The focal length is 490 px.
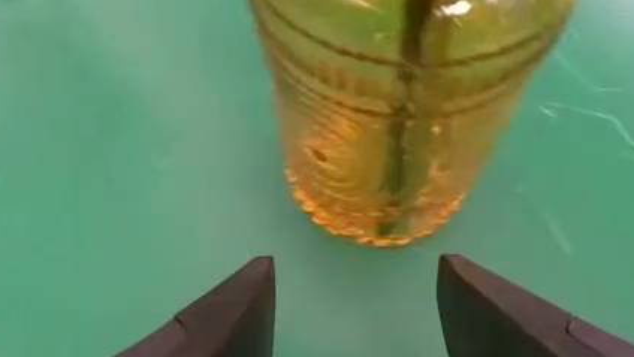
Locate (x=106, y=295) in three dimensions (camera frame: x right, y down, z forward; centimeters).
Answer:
(-7.0, 3.9, 16.0)

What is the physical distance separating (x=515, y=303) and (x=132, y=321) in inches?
4.82

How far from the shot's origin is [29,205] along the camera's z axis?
177mm

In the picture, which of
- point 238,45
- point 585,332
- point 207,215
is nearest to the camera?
point 585,332

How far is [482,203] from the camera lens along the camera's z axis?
164 millimetres

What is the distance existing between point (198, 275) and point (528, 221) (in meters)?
0.111

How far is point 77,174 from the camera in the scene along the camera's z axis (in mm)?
182

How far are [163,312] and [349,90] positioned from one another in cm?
10.1

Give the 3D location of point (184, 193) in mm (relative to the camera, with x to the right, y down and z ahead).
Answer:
(-48, 5, 175)

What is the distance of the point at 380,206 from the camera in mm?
136

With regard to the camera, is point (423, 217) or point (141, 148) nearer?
point (423, 217)

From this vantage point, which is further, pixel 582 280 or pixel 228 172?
pixel 228 172

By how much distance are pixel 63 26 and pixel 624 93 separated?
233mm

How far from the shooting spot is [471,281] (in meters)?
0.092

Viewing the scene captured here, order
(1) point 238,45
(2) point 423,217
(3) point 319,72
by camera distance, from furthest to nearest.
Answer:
(1) point 238,45, (2) point 423,217, (3) point 319,72

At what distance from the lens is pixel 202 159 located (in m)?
0.181

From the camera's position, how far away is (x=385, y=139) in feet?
0.353

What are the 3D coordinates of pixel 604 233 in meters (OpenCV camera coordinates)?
(0.094, 0.018, 0.156)

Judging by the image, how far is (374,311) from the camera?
15.1cm

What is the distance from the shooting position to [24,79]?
0.204m

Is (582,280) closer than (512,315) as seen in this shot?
No

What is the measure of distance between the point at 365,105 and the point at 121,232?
11.1 centimetres

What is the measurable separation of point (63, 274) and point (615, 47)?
0.728 feet
